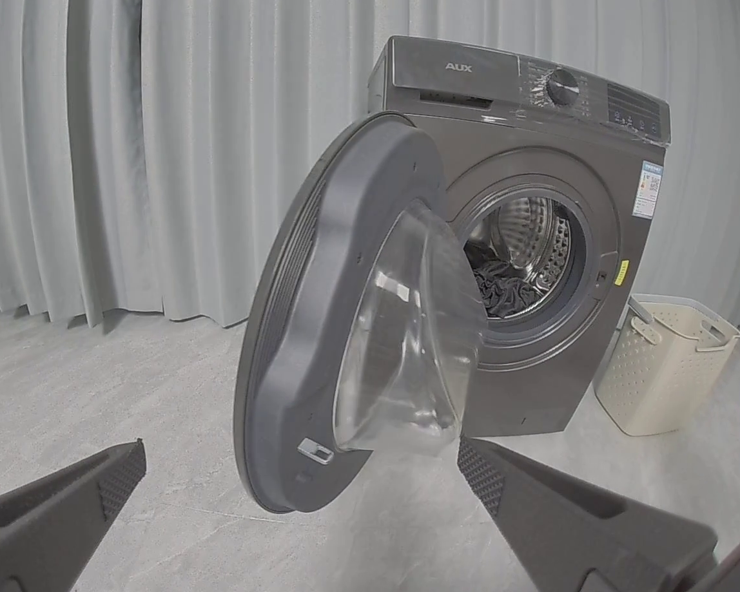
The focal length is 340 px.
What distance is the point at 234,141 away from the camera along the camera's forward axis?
927 millimetres

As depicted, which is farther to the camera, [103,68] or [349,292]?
[103,68]

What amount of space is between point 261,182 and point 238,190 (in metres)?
0.085

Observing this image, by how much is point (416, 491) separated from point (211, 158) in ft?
3.485

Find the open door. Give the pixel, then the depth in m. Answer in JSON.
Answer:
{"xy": [347, 312], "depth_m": 0.240}

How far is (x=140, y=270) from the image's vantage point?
1.025 metres

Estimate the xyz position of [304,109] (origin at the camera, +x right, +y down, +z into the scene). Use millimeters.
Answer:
(-183, -578, 930)

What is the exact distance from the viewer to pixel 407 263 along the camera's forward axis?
0.941 ft

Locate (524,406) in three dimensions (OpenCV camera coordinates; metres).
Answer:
(0.389, 0.271, 0.805)

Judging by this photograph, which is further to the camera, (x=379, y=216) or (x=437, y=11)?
(x=437, y=11)

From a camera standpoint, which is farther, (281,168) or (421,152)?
(281,168)

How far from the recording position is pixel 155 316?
116.0 centimetres

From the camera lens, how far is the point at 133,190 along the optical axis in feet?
2.935

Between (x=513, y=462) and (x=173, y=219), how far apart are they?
1179mm

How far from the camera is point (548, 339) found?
0.726 metres

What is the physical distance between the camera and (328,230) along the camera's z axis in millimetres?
216

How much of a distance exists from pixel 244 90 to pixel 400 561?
1.274 m

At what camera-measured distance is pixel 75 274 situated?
0.860 metres
